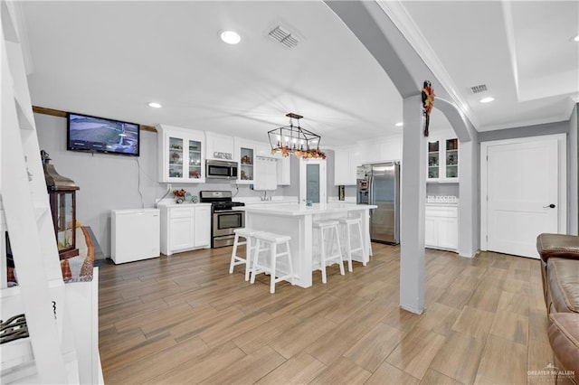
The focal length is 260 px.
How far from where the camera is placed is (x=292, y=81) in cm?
285

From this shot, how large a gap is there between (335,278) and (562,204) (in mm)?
3802

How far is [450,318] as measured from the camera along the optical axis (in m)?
2.35

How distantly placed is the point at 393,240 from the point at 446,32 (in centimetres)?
412

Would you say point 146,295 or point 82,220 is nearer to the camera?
point 146,295

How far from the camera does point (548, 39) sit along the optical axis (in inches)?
99.1

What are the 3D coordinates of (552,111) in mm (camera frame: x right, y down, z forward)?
(3862, -1190, 3877)

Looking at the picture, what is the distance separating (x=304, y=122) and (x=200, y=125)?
73.9 inches

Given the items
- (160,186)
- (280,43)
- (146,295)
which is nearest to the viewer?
(280,43)

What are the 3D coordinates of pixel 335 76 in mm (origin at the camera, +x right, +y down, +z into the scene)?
(475, -1208, 2742)

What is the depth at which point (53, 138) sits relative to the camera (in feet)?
12.8

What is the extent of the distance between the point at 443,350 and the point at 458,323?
0.49m

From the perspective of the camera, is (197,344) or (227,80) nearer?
(197,344)

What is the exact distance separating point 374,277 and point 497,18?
2850mm

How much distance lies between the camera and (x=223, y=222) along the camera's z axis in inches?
207

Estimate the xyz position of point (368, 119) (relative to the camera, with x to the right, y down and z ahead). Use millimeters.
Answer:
(1317, -1212, 4391)

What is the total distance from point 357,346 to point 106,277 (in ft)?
10.7

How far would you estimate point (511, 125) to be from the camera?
179 inches

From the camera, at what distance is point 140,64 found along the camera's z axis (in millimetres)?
2508

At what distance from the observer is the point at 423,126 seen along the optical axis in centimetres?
254

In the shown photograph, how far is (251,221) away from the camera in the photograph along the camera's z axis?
12.8 ft

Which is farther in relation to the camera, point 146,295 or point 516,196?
point 516,196

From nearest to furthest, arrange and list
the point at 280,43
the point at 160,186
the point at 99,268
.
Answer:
the point at 280,43, the point at 99,268, the point at 160,186
